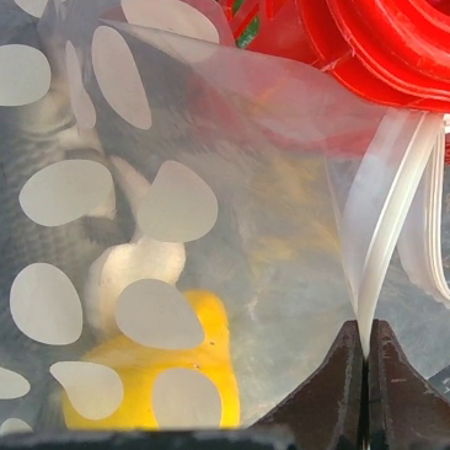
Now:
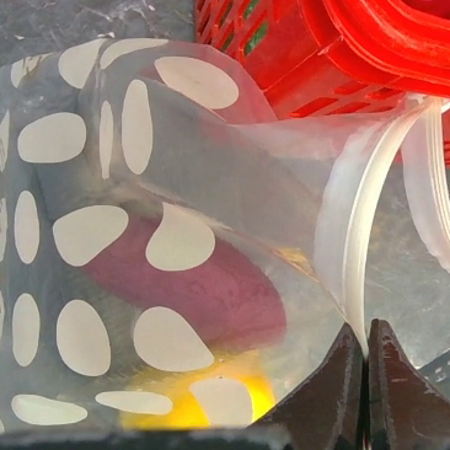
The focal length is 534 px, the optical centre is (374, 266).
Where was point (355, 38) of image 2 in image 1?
[370, 53]
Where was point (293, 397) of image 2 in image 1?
on the gripper
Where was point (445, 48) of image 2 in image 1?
out of view
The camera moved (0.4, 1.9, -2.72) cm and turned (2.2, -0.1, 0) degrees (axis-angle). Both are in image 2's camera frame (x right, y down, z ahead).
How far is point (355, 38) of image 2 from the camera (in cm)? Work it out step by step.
In image 1: (370, 53)
Lens distortion: small
With the camera's turn undone = (370, 53) rotated by (-2.2, 0.1, 0) degrees = (371, 76)
Shift in y = 76 - 38 = 38 px
Pixels from centre = 76 - 266 = -190 px
Depth = (focal length × move down - pixels from centre × move ahead) / shift = (534 × 1.9 - (-190) × (-2.72)) / 38 = (1014.6 - 516.8) / 38 = 497.8 / 38 = 13.1 cm
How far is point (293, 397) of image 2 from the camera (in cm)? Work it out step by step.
In image 1: it moves with the camera, so can't triangulate
Estimated depth ≈ 9.2 cm
